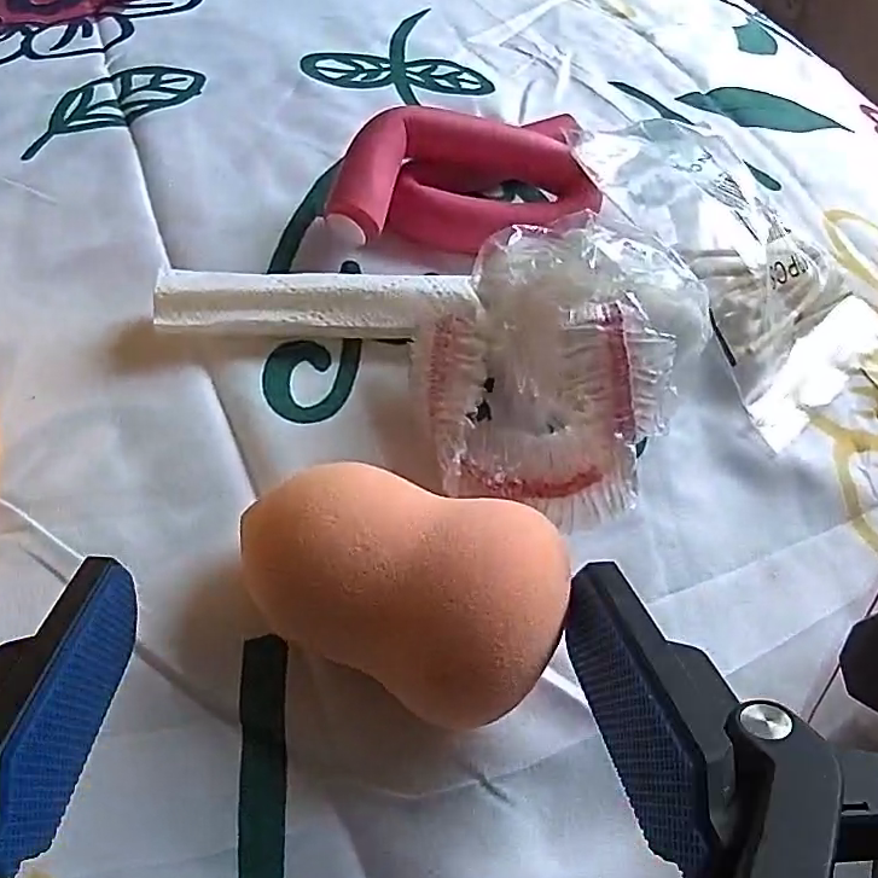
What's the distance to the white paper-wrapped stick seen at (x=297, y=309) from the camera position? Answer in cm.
Depth: 16.6cm.

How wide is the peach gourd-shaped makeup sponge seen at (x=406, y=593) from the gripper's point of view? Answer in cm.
I'd say 3.1cm.

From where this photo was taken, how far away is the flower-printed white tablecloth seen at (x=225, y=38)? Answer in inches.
It's roughly 10.5in from the lens.

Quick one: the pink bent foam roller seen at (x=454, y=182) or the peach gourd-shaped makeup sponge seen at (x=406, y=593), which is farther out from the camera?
the pink bent foam roller

